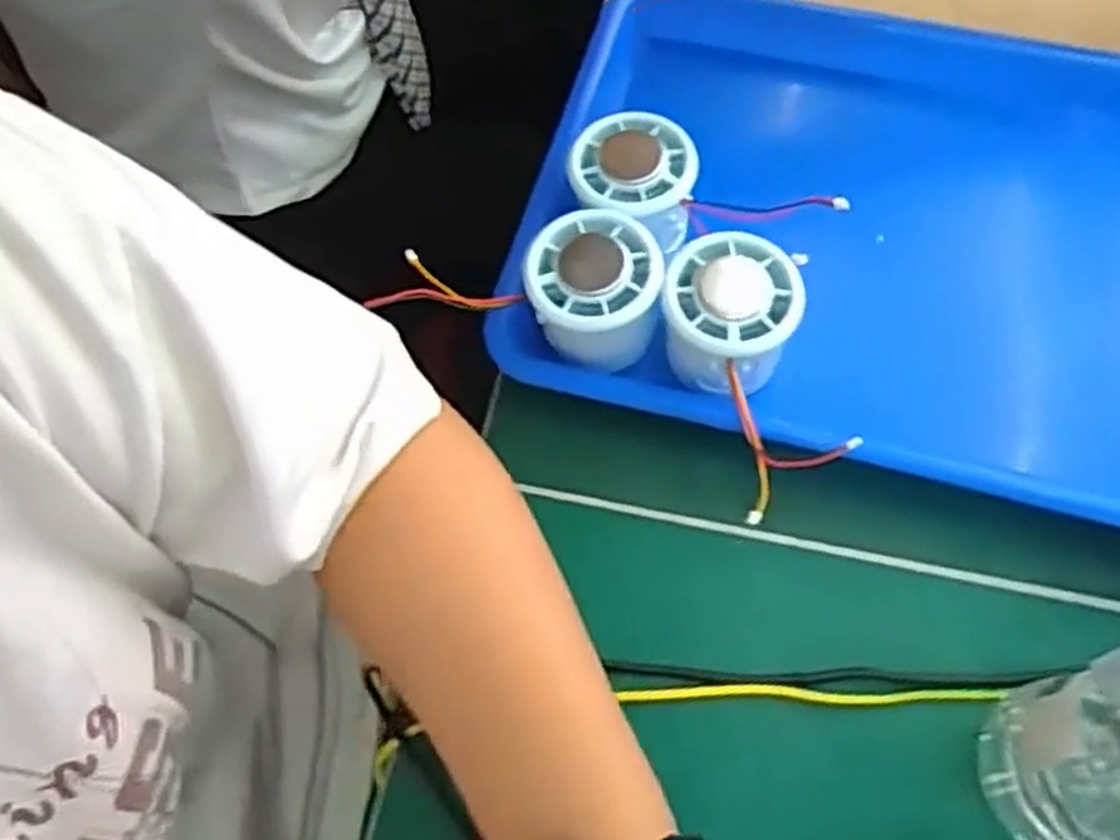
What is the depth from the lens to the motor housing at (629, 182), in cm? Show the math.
Edges: (664, 116), (664, 256)
True span parallel to the image plane ~ 6.4 cm
Apparent span = 256 - 116 = 140 px
Focal length ~ 940 px
Depth = focal length * true span / apparent span = 940 * 6.4 / 140 = 43.0 cm
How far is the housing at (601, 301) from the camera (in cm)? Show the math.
Edges: (604, 207), (604, 372)
True span parallel to the image plane ~ 7.0 cm
Apparent span = 372 - 207 = 165 px
Depth = focal length * true span / apparent span = 940 * 7.0 / 165 = 39.9 cm
